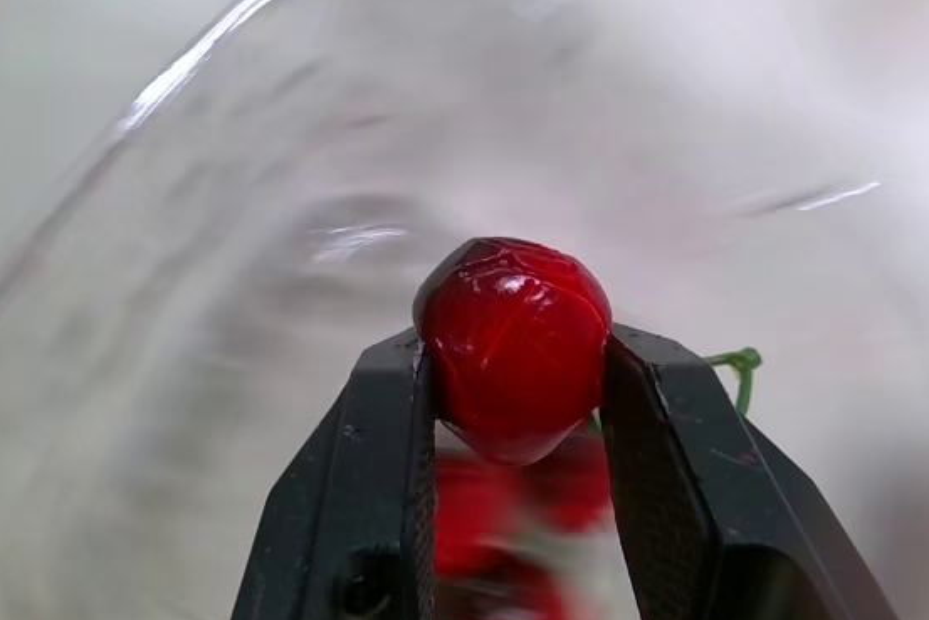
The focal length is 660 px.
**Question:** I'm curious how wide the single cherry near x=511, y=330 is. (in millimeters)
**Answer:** 25mm.

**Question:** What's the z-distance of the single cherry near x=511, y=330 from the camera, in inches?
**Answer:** 3.2in.

